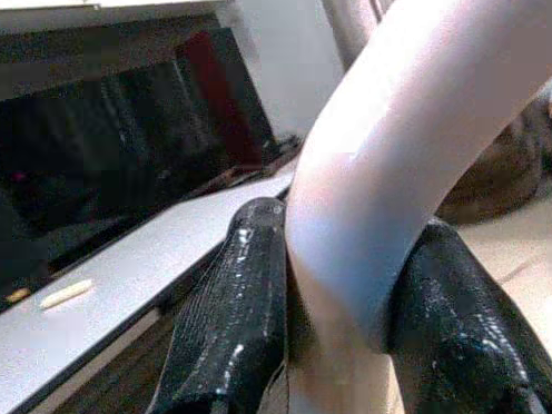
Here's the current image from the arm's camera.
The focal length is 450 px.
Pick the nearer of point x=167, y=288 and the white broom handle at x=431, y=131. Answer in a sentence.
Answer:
From the camera's viewpoint, the closer of point x=167, y=288 and the white broom handle at x=431, y=131 is the white broom handle at x=431, y=131.
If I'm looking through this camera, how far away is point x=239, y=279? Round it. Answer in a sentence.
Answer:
In camera coordinates, point x=239, y=279 has a depth of 6 cm.
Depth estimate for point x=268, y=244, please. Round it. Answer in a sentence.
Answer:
From where the picture was taken, point x=268, y=244 is about 7 cm away.
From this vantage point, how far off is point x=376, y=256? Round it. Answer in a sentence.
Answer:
Looking through the camera, point x=376, y=256 is about 7 cm away.
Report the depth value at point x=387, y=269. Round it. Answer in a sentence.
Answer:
Point x=387, y=269 sits 7 cm from the camera.
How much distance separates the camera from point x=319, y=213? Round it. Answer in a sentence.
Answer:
Point x=319, y=213 appears at a camera distance of 7 cm.
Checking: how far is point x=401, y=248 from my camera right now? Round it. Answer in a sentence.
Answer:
Along the camera's viewing axis, point x=401, y=248 is 7 cm out.
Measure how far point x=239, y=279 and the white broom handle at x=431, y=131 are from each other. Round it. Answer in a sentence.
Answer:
As the crow flies, point x=239, y=279 to the white broom handle at x=431, y=131 is 3 cm.
